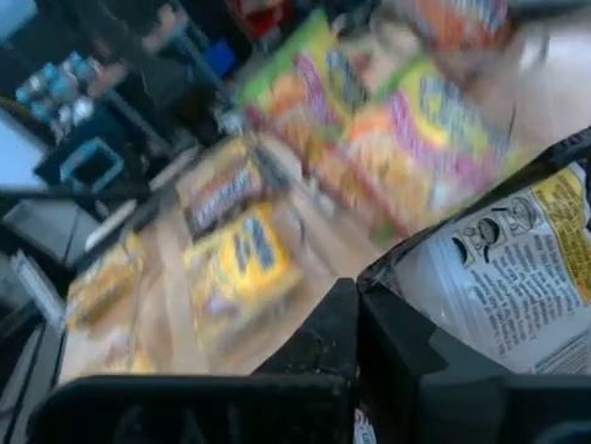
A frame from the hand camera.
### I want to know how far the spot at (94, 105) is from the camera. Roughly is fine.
Estimated at 95 inches.

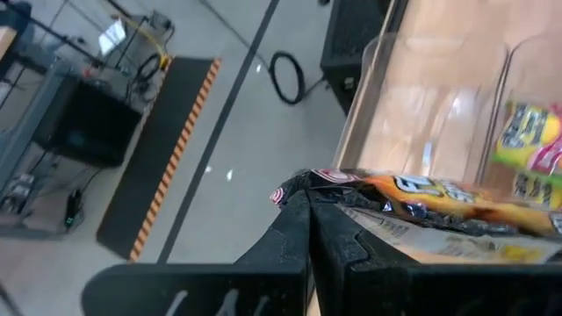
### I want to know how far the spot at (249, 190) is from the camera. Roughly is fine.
Estimated at 61 inches.

